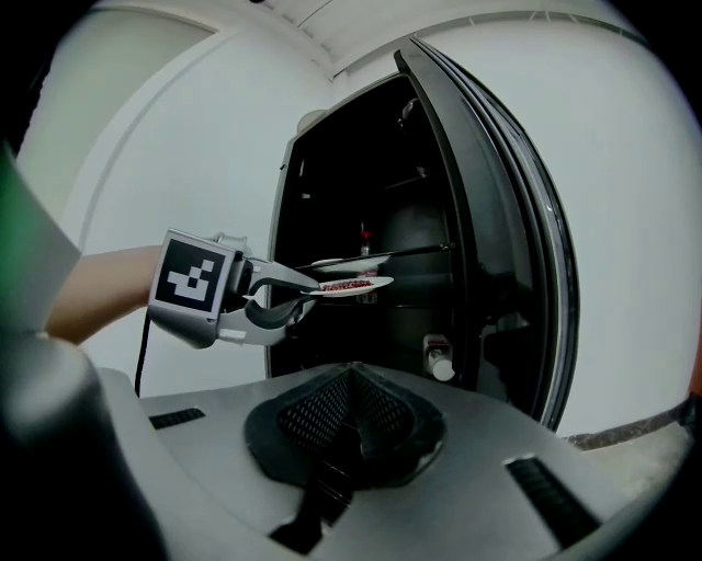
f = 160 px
For point (233, 294) versus point (363, 420), closer to the camera is point (363, 420).
Point (433, 275) and point (405, 224) sit about 18 cm from each other.
Measured point to point, point (363, 420) and point (219, 181) are 76 cm apart.
Point (433, 275) is at a depth of 42 cm.
Measured point to point, point (246, 358) and point (381, 410) are 63 cm apart.
The scene depth at point (246, 358) is 51 cm.
The distance from the camera to point (405, 224) comes out to 48 cm.
The distance from the camera to point (381, 410) is 7 cm.
